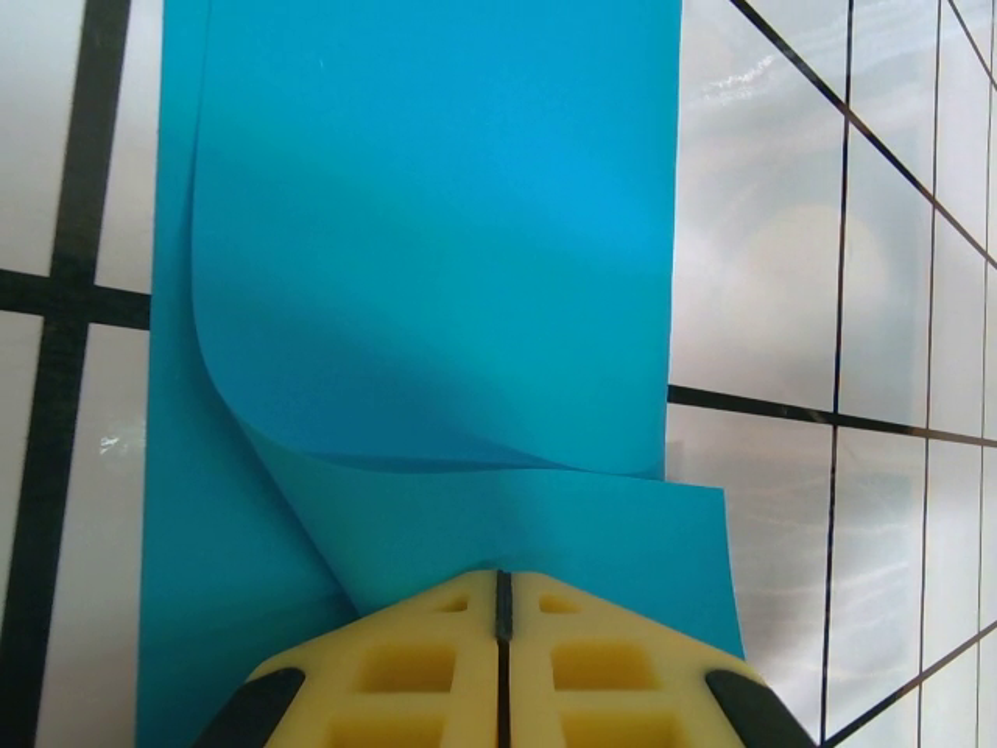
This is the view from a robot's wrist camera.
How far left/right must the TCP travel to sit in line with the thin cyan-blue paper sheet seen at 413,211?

1.3 centimetres left

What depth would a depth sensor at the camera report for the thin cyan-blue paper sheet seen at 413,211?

8.9 centimetres

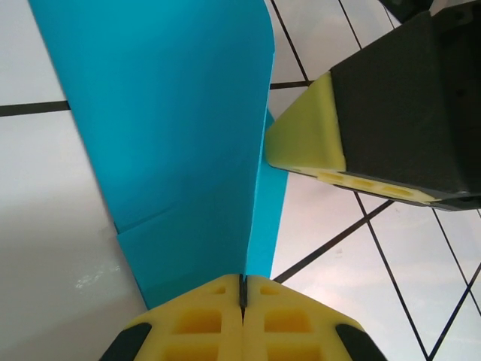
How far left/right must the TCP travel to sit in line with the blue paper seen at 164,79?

3.3 centimetres left

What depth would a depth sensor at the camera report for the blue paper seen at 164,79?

12.3 centimetres

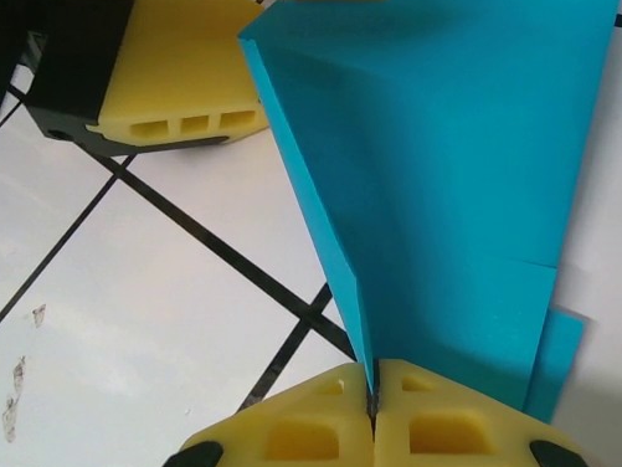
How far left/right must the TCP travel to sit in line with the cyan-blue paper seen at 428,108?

1.3 centimetres right

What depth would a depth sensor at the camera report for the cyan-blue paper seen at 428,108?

11.1 centimetres

